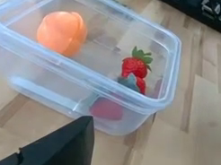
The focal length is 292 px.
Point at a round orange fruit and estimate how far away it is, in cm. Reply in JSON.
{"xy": [62, 31], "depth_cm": 31.5}
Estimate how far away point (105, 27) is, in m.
0.39
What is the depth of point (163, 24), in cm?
58.6
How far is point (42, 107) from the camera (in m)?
0.27
